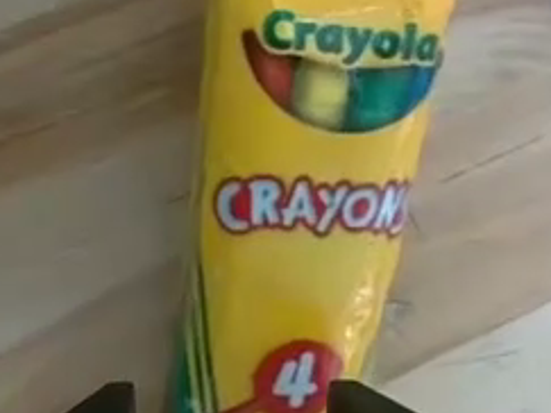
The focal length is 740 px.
<question>How far does the yellow crayon box at pixel column 304, row 230 lie from the point of view of this shot? Tell me briefly.</question>
<answer>It's about 10.2 cm away.</answer>
<question>Is the distance from the camera to pixel column 119, row 364 greater than the distance to pixel column 239, row 287? Yes or no?</question>
<answer>yes</answer>
<question>What's the depth to pixel column 1, row 121? Tell me briefly.</question>
<answer>10.4 cm, roughly.</answer>
<question>Tell me which of pixel column 431, row 55 and pixel column 488, row 37 sits nearer to the lens. Tell me briefly.</question>
<answer>Pixel column 431, row 55 is nearer.</answer>
